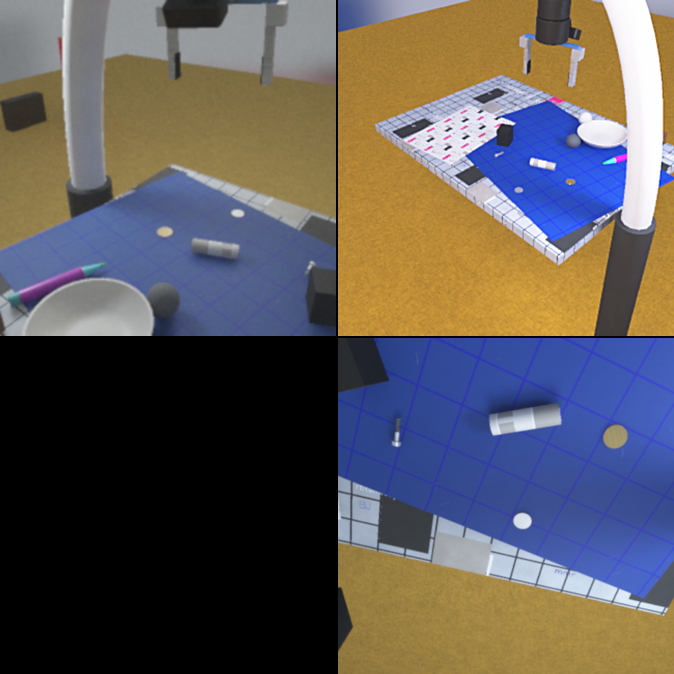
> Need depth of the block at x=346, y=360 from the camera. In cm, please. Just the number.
28.0
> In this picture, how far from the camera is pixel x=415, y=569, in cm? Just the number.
156.8
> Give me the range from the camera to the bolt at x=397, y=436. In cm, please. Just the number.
35.3
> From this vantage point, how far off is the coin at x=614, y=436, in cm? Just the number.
33.5
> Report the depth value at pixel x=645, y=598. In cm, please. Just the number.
42.6
